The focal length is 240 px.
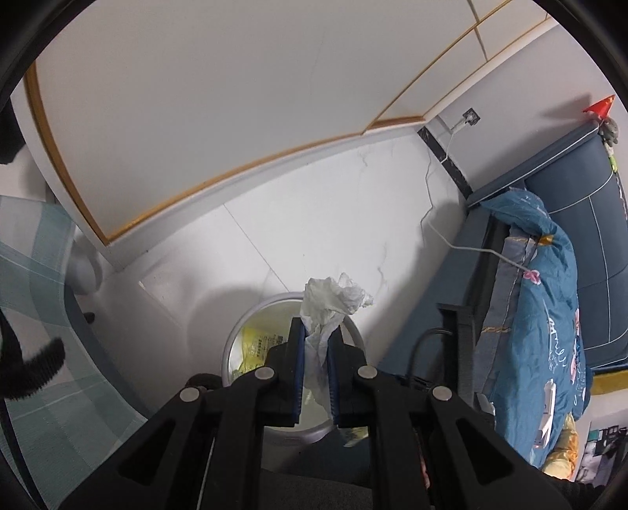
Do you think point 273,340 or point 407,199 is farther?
point 407,199

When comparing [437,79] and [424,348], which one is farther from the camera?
[437,79]

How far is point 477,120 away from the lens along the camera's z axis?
0.905 meters

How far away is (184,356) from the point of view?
0.415 meters

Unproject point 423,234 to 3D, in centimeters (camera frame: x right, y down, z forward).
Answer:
(43.4, -13.0, 87.8)

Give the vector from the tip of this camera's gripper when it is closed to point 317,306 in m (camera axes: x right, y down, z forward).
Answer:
(0.002, -0.016, -0.015)

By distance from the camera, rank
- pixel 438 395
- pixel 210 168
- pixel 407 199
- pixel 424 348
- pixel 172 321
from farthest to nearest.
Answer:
1. pixel 407 199
2. pixel 424 348
3. pixel 172 321
4. pixel 210 168
5. pixel 438 395

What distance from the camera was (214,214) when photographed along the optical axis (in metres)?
0.534

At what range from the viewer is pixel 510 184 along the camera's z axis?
2.711 feet

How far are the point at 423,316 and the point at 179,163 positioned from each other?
0.666 metres

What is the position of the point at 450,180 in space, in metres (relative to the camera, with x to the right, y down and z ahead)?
(0.812, -0.520, 1.203)

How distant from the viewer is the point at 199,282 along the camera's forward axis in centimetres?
47.6

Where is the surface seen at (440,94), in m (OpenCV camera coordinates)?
(0.603, -0.821, 0.808)

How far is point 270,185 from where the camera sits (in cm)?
62.7

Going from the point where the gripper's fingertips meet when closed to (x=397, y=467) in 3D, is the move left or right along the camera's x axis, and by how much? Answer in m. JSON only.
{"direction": "right", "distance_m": 0.020}

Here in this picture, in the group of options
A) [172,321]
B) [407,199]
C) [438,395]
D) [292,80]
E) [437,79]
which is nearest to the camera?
[438,395]

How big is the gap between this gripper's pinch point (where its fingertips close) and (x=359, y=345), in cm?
23.2

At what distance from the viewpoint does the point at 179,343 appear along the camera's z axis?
41.9cm

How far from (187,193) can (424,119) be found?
1.309 m

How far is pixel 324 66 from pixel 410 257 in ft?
2.197

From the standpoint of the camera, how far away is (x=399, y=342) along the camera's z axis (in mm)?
595

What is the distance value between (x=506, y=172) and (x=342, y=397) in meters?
1.465

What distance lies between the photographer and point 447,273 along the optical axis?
724mm

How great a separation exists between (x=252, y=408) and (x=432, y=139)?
1552 millimetres

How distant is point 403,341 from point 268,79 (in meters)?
0.631

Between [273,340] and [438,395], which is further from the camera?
[273,340]

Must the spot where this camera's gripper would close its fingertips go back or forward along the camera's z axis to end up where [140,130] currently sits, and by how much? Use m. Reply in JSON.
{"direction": "forward", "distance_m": 0.055}
